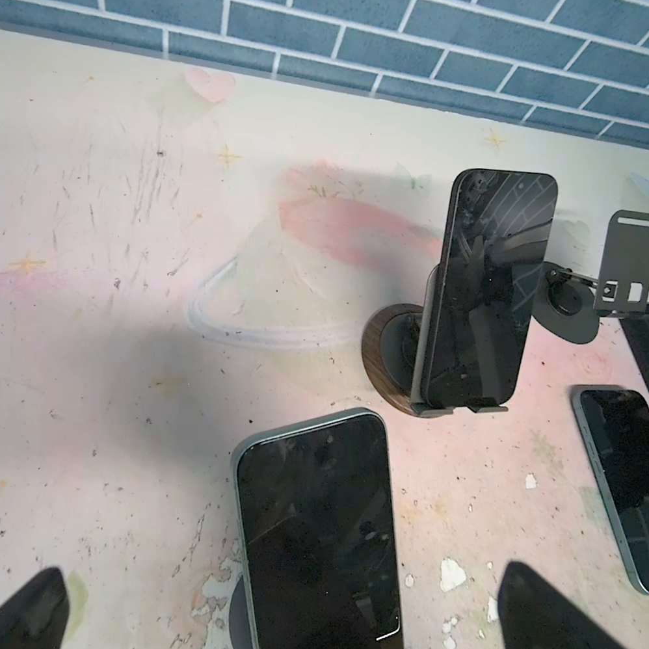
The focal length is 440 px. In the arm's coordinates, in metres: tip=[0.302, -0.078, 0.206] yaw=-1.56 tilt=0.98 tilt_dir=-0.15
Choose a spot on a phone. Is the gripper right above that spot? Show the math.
Phone: at (317, 532)
Where the gripper would land: (197, 587)
Gap right in the picture ≈ 0.040 m
Gap up in the picture ≈ 0.019 m
Picture right, in the arm's axes = (cos(yaw), sin(yaw)) = (cos(-1.56), sin(-1.56)) = (0.011, -1.000)
Picture up, in the arm's axes = (-sin(yaw), cos(yaw)) = (1.000, 0.011)
Move = gap right · picture right + gap up · picture up = 0.040 · (0.011, -1.000) + 0.019 · (1.000, 0.011) = (0.019, -0.040) m
Goal = tip + move = (0.302, -0.078) + (0.019, -0.040) = (0.321, -0.118) m
Length of the move = √(0.019² + (-0.040)²) = 0.044 m
Lined up (within 0.02 m)? 0.044 ≥ 0.02, so no
